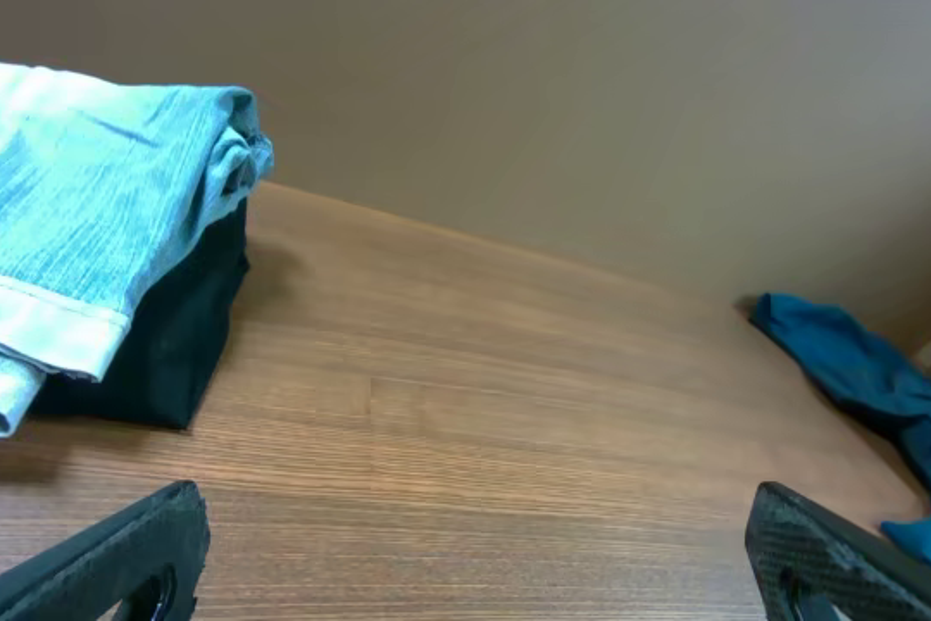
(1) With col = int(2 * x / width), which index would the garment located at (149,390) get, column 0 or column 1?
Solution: Column 0
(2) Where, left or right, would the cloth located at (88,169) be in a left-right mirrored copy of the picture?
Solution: Right
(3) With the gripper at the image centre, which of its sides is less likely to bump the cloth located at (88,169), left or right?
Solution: Right
